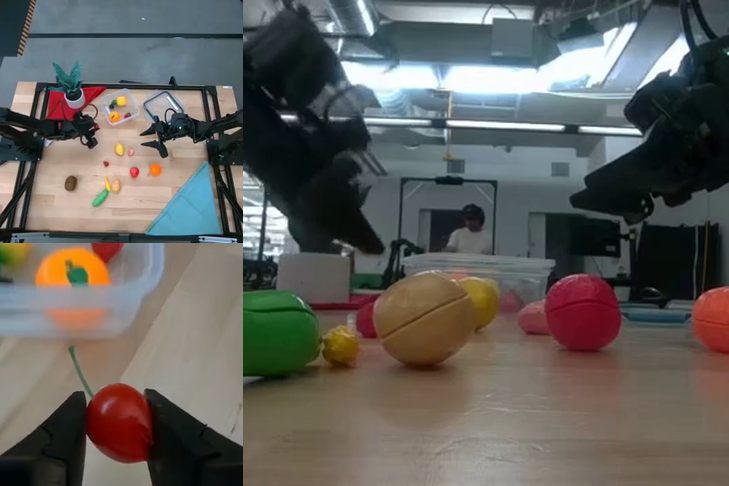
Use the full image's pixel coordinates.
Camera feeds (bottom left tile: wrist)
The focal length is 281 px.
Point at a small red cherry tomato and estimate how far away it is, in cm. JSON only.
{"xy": [119, 423], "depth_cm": 8.8}
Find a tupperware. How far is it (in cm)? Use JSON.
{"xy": [17, 306], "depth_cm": 14.9}
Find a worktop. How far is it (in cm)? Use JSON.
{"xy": [224, 302], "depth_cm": 21.2}
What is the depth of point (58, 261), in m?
0.177
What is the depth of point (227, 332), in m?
0.199
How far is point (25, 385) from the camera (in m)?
0.191
